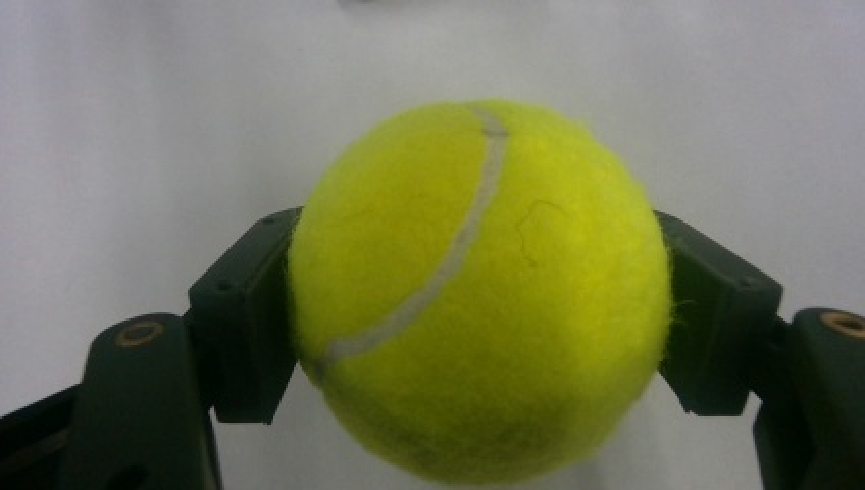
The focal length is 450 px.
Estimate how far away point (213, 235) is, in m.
0.125
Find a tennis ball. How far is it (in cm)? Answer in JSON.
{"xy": [478, 272], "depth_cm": 6.4}
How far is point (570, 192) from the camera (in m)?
0.069
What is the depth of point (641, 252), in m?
0.072
